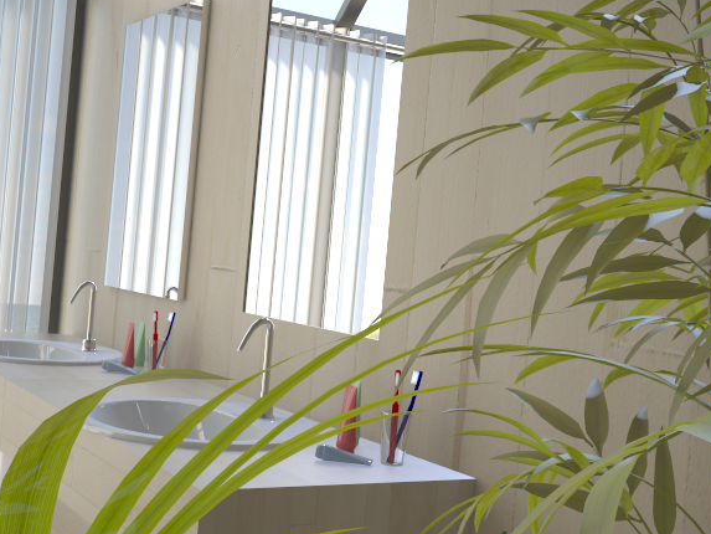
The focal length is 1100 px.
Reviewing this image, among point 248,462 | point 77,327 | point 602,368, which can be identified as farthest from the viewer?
point 77,327

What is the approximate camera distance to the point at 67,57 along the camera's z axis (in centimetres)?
401

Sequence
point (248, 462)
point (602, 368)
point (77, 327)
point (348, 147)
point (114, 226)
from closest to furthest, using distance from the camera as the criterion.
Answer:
point (602, 368) → point (248, 462) → point (348, 147) → point (114, 226) → point (77, 327)

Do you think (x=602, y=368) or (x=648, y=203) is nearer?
(x=648, y=203)

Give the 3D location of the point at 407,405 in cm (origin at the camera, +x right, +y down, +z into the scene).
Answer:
(10, 27, 216)

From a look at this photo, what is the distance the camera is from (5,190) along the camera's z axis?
12.9 ft

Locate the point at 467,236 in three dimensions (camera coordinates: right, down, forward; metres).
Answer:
(0.21, -0.06, 2.03)

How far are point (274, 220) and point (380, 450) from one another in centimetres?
77

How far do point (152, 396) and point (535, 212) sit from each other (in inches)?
45.8

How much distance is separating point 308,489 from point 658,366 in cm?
59

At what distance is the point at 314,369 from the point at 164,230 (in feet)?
10.2

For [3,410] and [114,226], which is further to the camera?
[114,226]

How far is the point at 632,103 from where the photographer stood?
170 centimetres

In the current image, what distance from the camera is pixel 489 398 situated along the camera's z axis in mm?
1946

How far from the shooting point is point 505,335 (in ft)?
6.30

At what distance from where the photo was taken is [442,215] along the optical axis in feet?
6.91

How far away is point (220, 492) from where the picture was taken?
28 cm

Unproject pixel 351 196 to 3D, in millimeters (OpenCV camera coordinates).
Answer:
(-8, -154, 2407)

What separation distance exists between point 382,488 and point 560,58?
784mm

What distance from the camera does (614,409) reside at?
66.3 inches

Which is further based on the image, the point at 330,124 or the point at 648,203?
the point at 330,124

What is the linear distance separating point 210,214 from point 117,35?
1.11 meters

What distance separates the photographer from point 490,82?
860mm
